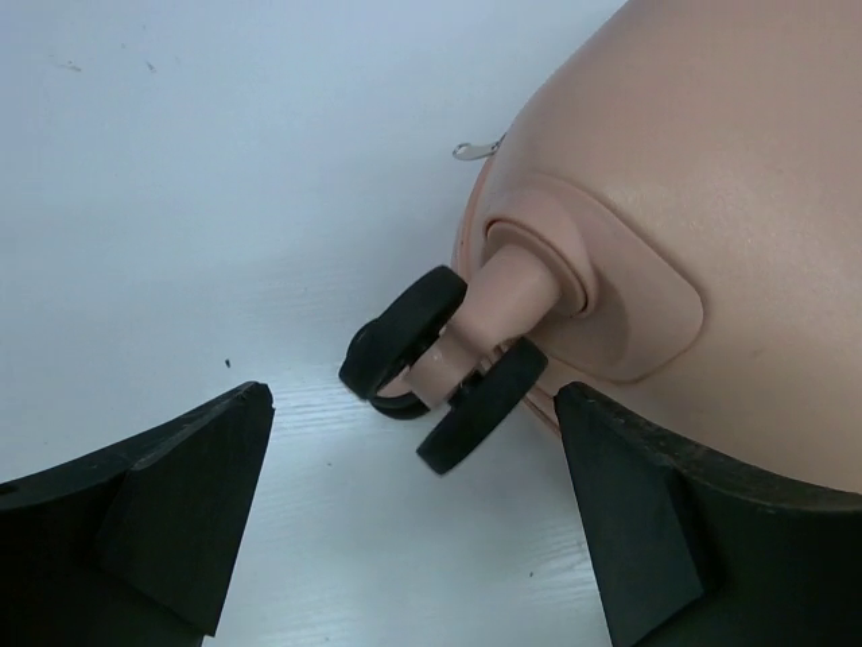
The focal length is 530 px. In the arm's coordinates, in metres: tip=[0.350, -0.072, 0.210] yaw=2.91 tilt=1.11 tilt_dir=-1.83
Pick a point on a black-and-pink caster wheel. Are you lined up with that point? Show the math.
Black-and-pink caster wheel: at (438, 371)
Where the gripper would land if it went straight down: (415, 386)
Error right in the picture ~ 0.006 m
Error up in the picture ~ 0.005 m
Picture right, in the arm's axes = (cos(yaw), sin(yaw)) = (cos(2.91), sin(2.91)) = (-0.973, 0.230)
Picture up, in the arm's axes = (-sin(yaw), cos(yaw)) = (-0.230, -0.973)
Move = error right * picture right + error up * picture up = 0.006 * (-0.973, 0.230) + 0.005 * (-0.230, -0.973) = (-0.007, -0.003) m
Target = tip + move = (0.350, -0.072) + (-0.007, -0.003) = (0.343, -0.075) m
Length of the move = sqrt((-0.007)**2 + (-0.003)**2) = 0.008 m
Lined up (within 0.02 m)? 0.008 < 0.02, so yes
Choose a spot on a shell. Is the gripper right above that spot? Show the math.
Shell: at (701, 175)
Where the gripper would land if it went straight down: (415, 386)
Error right in the picture ~ 0.078 m
Error up in the picture ~ 0.056 m
Picture right, in the arm's axes = (cos(yaw), sin(yaw)) = (cos(2.91), sin(2.91)) = (-0.973, 0.230)
Picture up, in the arm's axes = (-sin(yaw), cos(yaw)) = (-0.230, -0.973)
Move = error right * picture right + error up * picture up = 0.078 * (-0.973, 0.230) + 0.056 * (-0.230, -0.973) = (-0.089, -0.037) m
Target = tip + move = (0.350, -0.072) + (-0.089, -0.037) = (0.261, -0.109) m
Length of the move = sqrt((-0.089)**2 + (-0.037)**2) = 0.096 m
Lined up (within 0.02 m)? 0.096 >= 0.02, so no
